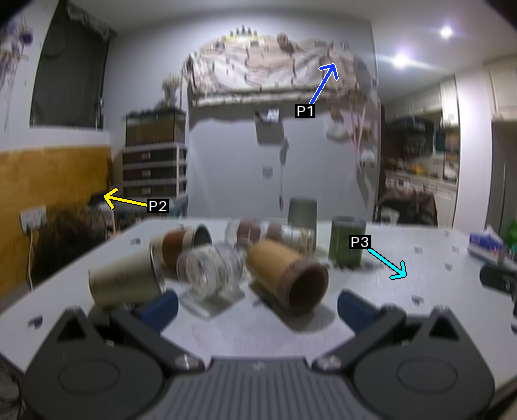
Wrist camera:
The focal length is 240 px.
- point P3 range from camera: 42 cm
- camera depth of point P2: 126 cm
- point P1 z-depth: 109 cm
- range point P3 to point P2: 153 cm
